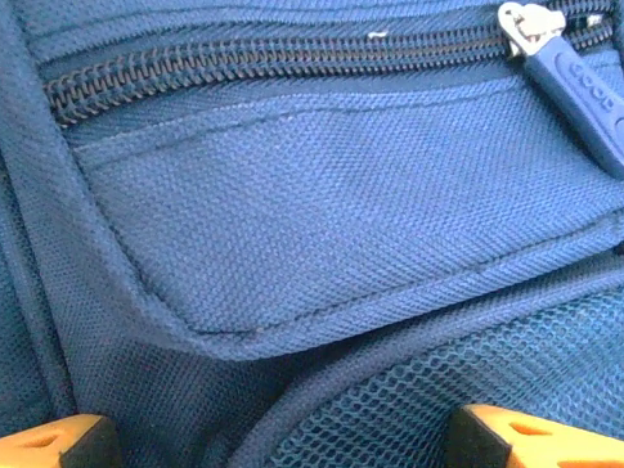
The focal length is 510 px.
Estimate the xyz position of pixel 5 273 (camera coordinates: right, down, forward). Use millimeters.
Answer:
(-55, 7, 87)

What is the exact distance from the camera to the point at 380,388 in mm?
84

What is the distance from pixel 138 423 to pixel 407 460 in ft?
0.16

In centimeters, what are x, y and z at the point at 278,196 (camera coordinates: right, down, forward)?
(-0.5, -0.6, 8.0)

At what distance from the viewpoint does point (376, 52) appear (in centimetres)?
9.2

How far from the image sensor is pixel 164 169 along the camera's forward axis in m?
0.08

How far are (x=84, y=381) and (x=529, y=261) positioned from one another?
3.25 inches

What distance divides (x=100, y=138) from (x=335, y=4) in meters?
0.05

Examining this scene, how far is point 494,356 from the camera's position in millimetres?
88

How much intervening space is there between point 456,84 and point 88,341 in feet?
0.27

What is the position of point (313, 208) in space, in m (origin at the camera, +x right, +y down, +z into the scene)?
(0.000, -0.004, 0.082)

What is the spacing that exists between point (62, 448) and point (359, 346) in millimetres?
50

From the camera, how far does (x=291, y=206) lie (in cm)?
8.0

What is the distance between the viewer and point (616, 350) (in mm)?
100

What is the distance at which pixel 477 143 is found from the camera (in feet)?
0.31

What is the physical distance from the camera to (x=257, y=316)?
0.08m

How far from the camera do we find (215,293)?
0.08 meters
